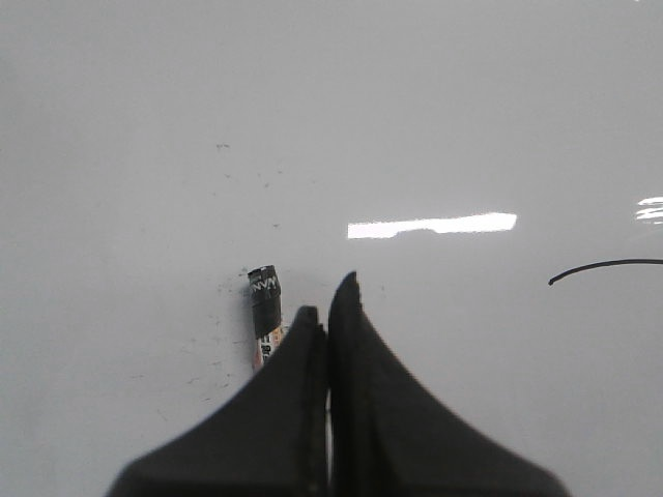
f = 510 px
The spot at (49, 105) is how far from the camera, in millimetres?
375 mm
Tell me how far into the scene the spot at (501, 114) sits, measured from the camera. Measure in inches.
15.1 in
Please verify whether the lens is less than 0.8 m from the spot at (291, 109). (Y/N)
Y
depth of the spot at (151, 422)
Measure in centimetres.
36.4 cm
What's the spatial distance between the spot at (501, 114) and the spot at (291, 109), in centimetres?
15.8 cm
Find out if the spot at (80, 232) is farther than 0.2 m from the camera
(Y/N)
Y
